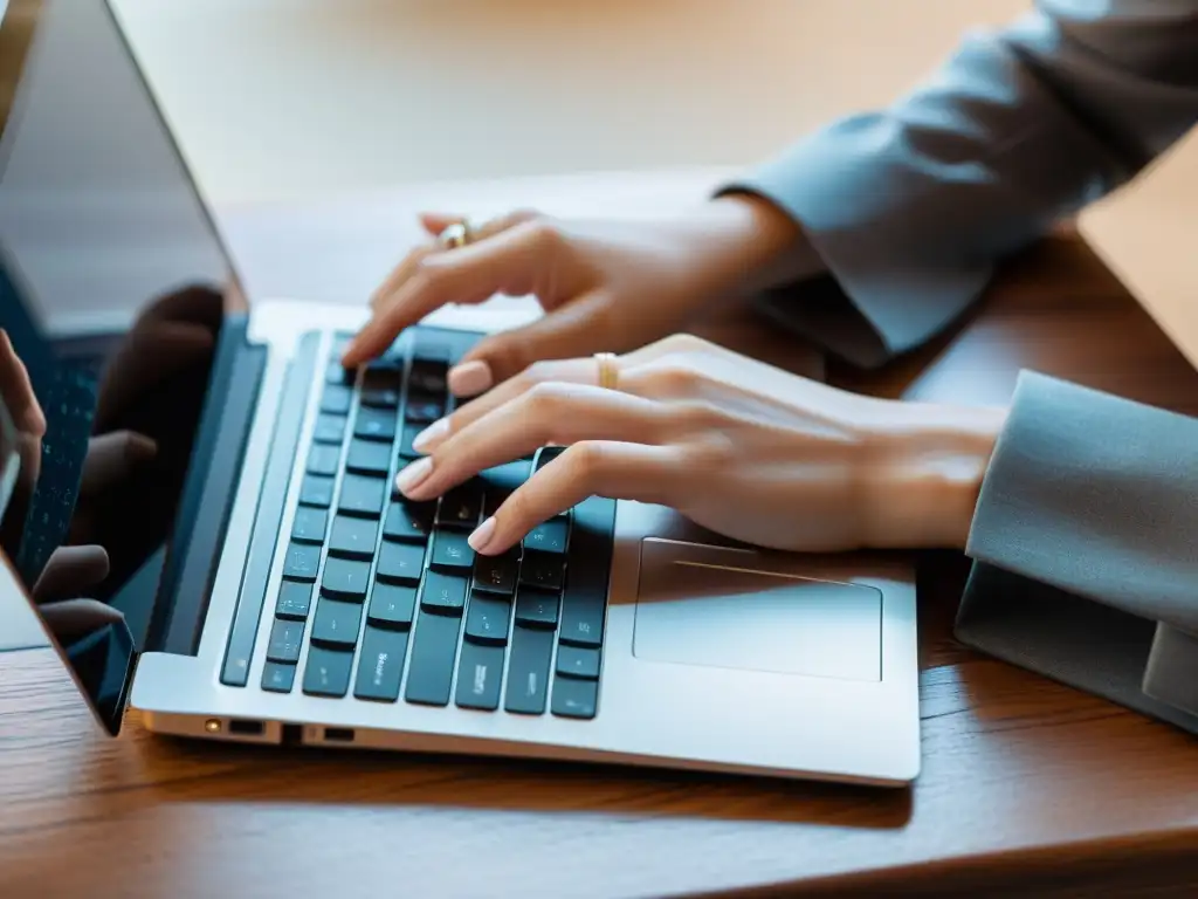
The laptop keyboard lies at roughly 868 millimetres from the camera.
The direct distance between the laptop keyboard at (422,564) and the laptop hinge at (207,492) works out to 126 millimetres.
